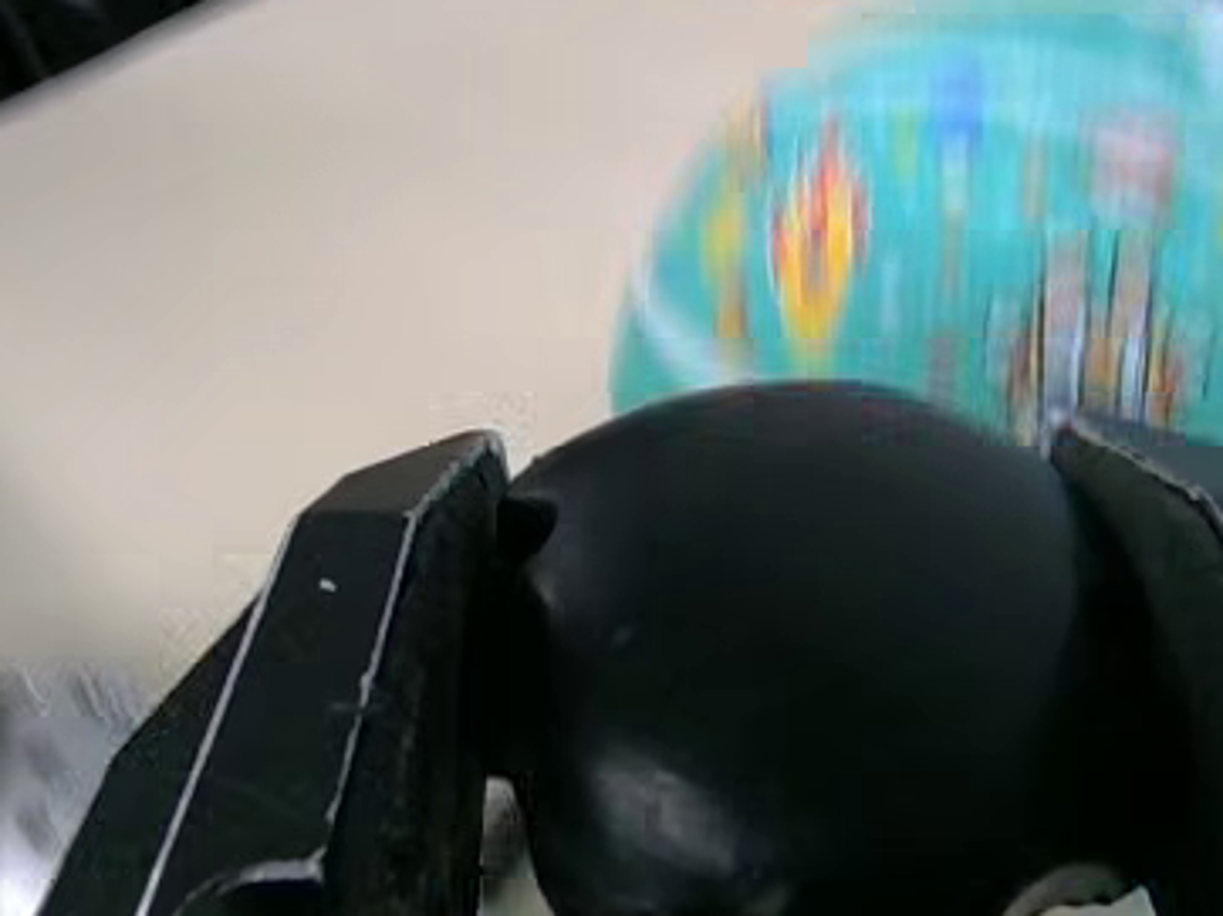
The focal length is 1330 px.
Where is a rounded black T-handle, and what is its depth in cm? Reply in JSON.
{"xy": [815, 748], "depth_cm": 7.0}
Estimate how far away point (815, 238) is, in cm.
22.4
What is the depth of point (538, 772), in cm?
7.7
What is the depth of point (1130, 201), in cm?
20.6
